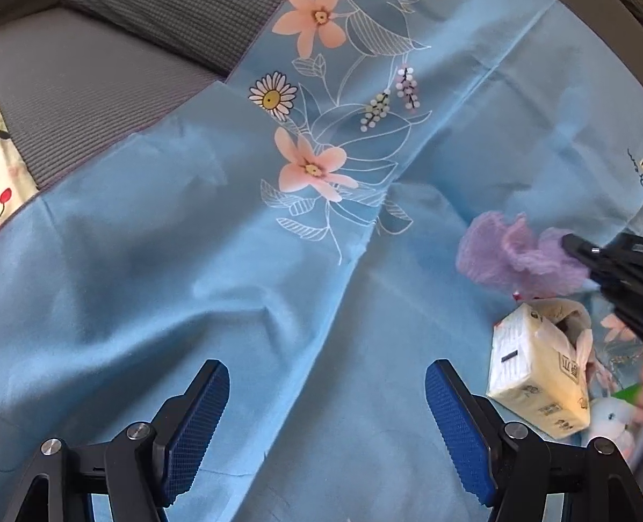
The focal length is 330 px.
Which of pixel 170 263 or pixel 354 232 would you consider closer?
pixel 170 263

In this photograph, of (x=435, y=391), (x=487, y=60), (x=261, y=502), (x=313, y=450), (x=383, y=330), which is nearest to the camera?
(x=435, y=391)

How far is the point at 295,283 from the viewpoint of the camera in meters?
0.23

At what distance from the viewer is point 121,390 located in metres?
0.14

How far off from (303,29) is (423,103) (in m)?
0.16

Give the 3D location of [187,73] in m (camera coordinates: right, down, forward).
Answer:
(-0.158, -0.222, 0.323)

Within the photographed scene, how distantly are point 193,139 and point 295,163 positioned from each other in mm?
120

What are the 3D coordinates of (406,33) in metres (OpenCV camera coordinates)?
(0.095, -0.263, 0.307)

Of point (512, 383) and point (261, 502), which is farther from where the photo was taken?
point (512, 383)

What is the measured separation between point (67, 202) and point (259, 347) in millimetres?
161

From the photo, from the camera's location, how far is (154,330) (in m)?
0.17

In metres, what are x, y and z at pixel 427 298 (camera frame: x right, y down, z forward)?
(0.096, 0.033, 0.288)

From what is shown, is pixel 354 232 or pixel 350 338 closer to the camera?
pixel 350 338

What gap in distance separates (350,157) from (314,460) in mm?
331

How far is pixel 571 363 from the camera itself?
231mm

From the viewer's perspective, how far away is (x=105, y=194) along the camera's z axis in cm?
19.0

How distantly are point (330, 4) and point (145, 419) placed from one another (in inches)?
16.04

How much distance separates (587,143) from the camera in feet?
0.92

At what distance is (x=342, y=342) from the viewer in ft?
0.72

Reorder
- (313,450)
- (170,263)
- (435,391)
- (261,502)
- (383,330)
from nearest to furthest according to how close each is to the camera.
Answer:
(435,391) → (261,502) → (313,450) → (170,263) → (383,330)

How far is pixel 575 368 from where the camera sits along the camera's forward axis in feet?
0.75

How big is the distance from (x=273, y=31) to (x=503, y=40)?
0.26 m

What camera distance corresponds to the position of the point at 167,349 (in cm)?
17.0
